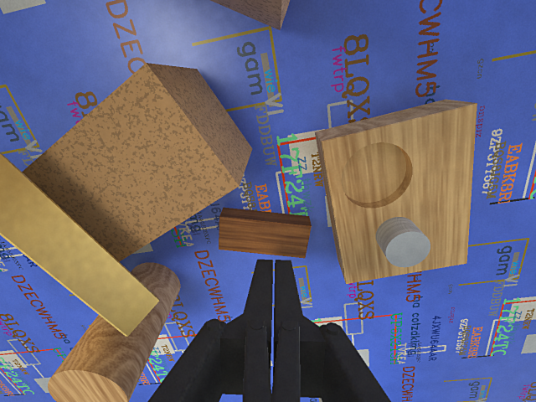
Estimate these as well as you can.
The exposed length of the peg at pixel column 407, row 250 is 16 millimetres.
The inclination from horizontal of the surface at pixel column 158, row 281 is 90°.
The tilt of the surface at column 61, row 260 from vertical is 36°.
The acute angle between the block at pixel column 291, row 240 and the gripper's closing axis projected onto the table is 5°.
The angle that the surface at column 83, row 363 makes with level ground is 90°.
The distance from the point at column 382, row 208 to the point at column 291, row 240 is 59 millimetres.
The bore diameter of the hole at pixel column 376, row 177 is 37 millimetres.
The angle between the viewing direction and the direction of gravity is 25°.
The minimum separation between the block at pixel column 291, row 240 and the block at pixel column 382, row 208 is 14 millimetres.
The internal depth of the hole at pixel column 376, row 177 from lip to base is 7 millimetres.
